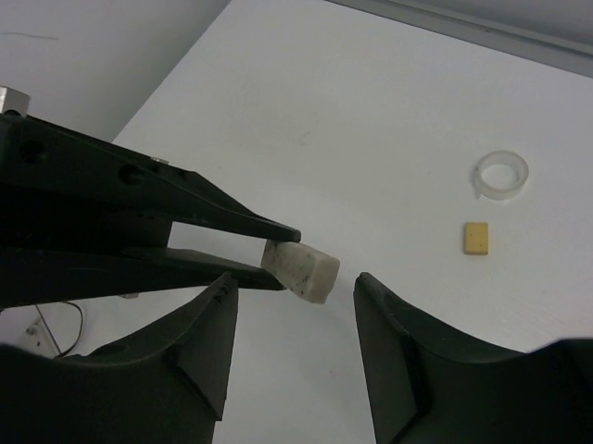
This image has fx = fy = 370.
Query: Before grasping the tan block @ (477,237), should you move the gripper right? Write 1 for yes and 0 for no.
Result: 1
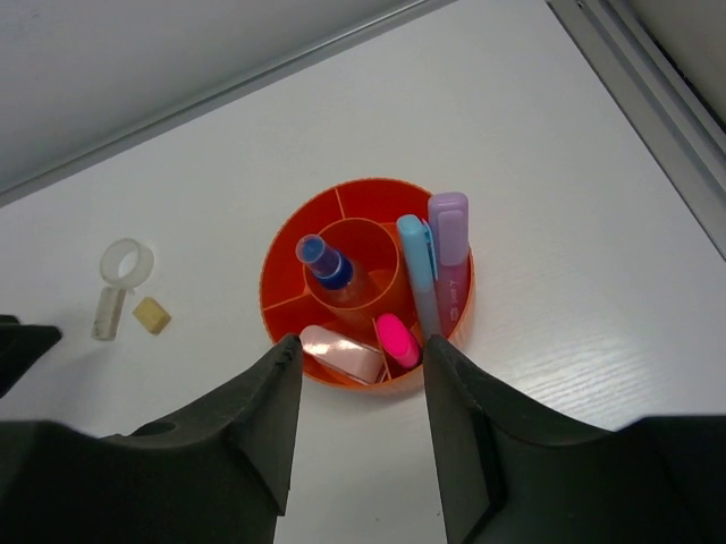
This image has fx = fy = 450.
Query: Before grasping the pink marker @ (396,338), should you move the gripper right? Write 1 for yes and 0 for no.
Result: 1
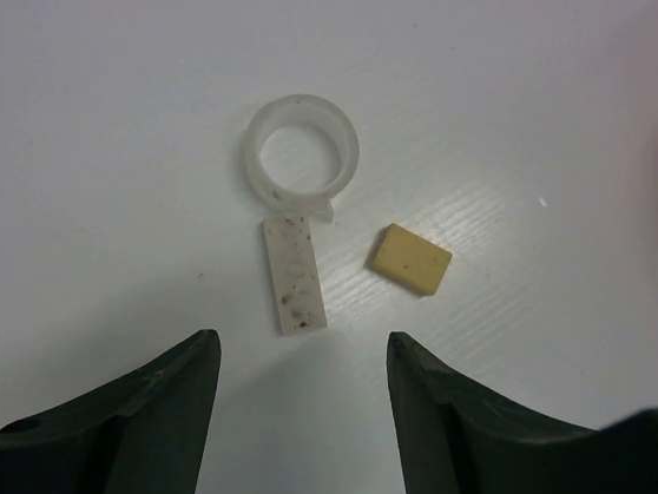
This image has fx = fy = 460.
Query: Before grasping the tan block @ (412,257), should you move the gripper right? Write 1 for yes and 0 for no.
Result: 1
